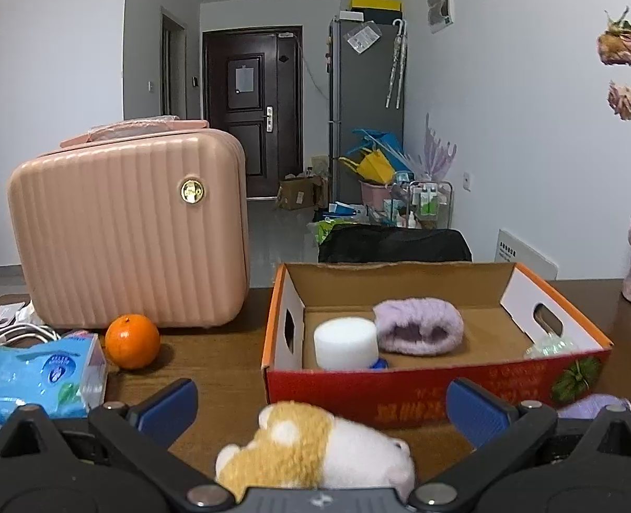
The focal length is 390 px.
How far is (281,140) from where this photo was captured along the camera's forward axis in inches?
180.89

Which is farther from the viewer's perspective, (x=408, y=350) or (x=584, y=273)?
(x=584, y=273)

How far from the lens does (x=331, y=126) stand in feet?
9.813

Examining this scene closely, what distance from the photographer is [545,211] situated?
117.0 cm

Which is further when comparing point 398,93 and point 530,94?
point 398,93

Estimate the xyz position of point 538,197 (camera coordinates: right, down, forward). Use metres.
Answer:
(0.784, -0.220, 1.215)

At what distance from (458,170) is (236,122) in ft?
10.725

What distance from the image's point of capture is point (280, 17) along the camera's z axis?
3.988 m

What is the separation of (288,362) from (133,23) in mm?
2882

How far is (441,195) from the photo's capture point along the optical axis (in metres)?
1.950

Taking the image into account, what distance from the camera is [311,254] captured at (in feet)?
9.833

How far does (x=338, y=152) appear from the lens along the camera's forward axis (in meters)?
2.938

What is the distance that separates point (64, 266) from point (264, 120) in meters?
4.409

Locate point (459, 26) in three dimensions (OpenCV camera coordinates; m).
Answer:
(0.735, -1.213, 1.683)

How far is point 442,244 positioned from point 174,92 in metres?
3.423

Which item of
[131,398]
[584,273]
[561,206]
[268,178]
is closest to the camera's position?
[131,398]

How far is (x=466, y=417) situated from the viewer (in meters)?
0.116

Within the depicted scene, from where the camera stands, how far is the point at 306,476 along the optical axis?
22.6 cm

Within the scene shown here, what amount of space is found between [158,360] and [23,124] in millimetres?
2898

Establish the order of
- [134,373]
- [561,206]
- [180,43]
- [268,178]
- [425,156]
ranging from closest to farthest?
[134,373] < [561,206] < [425,156] < [180,43] < [268,178]

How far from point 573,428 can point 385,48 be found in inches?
121.95

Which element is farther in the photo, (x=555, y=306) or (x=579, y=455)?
(x=555, y=306)

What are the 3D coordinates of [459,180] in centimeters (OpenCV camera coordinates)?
(74.3, -40.3, 191.8)
